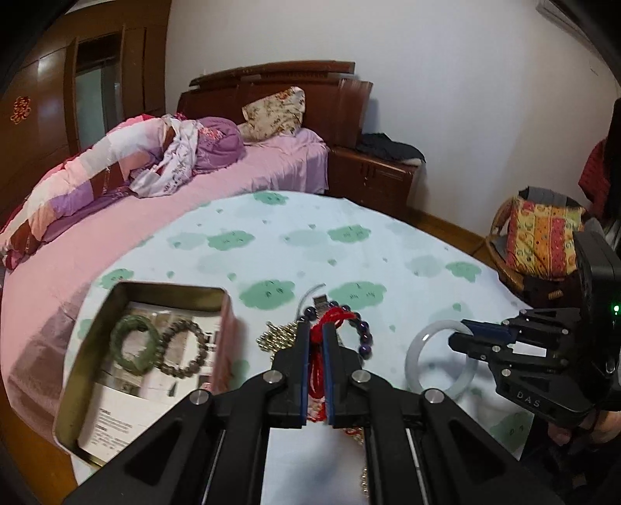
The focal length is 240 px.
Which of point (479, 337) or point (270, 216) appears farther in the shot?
point (270, 216)

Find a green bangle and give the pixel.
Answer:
(116, 345)

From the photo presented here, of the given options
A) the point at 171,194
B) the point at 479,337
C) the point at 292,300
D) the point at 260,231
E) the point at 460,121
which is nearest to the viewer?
the point at 479,337

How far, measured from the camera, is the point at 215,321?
23.9cm

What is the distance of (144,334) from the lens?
0.693 ft

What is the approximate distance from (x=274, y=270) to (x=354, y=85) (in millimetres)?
1479

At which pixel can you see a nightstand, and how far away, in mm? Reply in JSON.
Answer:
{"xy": [372, 175], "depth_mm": 1293}

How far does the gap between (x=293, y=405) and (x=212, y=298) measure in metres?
0.189

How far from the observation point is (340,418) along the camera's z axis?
6.6 cm

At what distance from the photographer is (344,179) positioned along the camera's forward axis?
140.0cm

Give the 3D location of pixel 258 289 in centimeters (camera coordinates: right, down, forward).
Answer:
(-6.6, 2.6, 28.3)

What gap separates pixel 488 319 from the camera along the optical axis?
24.8cm

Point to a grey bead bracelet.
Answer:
(204, 342)

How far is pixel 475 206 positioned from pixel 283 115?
1.451 meters

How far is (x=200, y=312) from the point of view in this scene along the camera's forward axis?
0.245 meters

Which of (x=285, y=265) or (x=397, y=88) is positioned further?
(x=397, y=88)

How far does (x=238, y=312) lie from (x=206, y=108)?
2.343 meters

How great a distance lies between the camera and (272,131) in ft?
4.223

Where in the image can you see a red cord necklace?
[330,317]

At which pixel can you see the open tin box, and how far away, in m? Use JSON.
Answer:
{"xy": [170, 288], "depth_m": 0.219}

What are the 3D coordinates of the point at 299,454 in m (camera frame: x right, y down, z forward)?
(-0.011, 0.150, 0.149)

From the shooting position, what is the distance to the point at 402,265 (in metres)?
0.328
